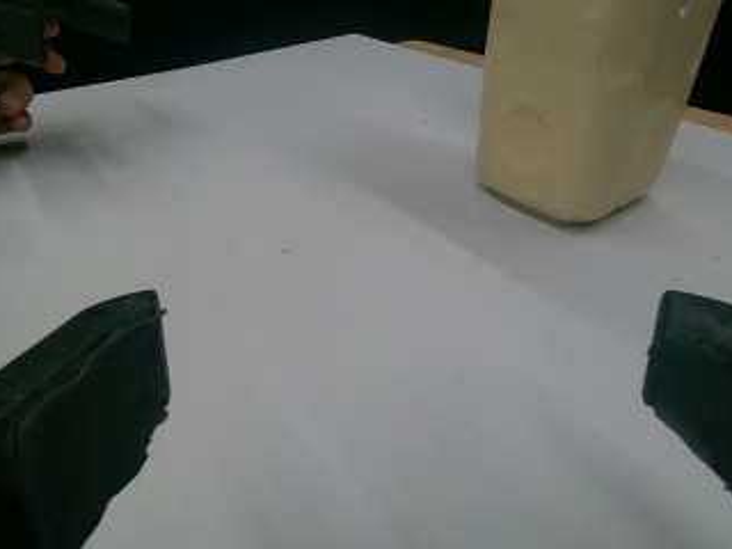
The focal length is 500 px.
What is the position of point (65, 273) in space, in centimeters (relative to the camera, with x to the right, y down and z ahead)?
(-14.8, -0.1, 24.2)

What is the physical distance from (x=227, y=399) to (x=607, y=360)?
5.52 inches

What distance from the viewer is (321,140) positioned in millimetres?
365

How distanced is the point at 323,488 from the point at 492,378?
0.072m

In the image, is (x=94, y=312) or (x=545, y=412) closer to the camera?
(x=94, y=312)

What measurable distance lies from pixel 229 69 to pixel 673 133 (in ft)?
1.393

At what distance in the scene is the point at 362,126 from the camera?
0.385 m

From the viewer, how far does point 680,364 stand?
0.265 ft

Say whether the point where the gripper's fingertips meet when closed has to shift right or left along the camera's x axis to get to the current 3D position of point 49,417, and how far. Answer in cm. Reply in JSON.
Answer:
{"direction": "left", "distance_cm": 4.6}

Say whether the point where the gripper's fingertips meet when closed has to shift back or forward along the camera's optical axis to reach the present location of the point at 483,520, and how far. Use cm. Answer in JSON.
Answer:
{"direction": "forward", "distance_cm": 2.7}

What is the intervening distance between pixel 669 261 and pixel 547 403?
4.45 inches

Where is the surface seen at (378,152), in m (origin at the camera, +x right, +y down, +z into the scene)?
(0.009, -0.085, 0.347)

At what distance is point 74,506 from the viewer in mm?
63

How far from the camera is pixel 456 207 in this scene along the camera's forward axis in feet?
0.923

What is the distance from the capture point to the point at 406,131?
0.374 metres

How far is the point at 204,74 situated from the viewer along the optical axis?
510 mm

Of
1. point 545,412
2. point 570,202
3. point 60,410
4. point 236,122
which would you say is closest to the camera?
point 60,410

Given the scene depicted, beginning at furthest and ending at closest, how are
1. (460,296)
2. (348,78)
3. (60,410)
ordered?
(348,78), (460,296), (60,410)

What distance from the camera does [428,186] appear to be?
303 mm

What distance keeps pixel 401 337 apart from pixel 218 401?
0.240 feet

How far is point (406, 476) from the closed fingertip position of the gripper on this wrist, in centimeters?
6.8

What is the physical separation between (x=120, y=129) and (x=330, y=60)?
0.241m

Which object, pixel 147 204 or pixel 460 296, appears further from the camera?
pixel 147 204

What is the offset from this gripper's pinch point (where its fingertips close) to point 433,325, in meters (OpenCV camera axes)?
(0.020, 0.015, 0.092)

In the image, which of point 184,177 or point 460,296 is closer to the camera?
point 460,296

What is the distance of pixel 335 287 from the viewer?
227mm

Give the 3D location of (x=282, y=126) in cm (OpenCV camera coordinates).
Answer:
(-6.6, -11.6, 38.9)
